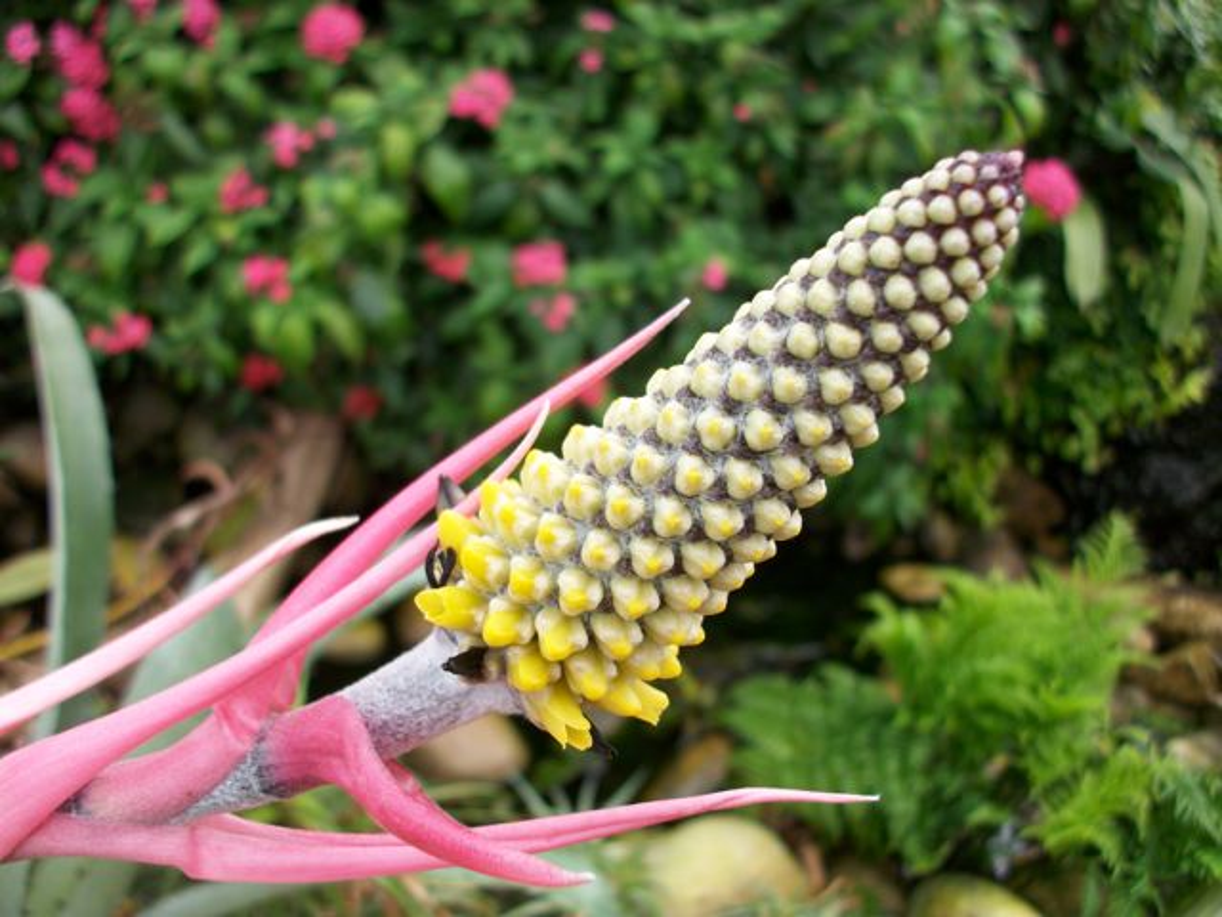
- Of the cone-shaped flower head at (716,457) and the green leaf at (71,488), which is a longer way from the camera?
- The green leaf is farther.
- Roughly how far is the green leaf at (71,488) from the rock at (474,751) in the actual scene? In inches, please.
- I get 12.6in.
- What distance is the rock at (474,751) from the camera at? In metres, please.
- It's 0.794m away.
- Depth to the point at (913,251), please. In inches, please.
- Roughly 13.6in.
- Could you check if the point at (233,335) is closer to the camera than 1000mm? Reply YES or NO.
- YES
